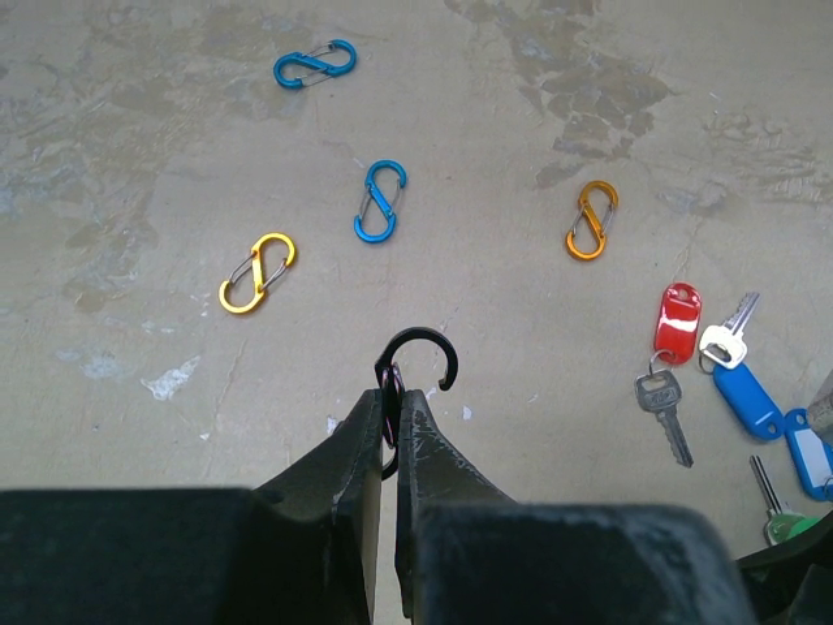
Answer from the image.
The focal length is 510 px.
need distance the red-tagged key at pixel 678,322 to the bare silver key at pixel 657,389
a. 1.4 cm b. 2.0 cm c. 4.1 cm d. 2.8 cm
c.
What does the red-tagged key at pixel 678,322 measure across?
a. 2.3 cm b. 4.3 cm
a.
Find the depth of the red-tagged key at pixel 678,322.
a. 28.4 cm b. 15.1 cm c. 8.0 cm
a.
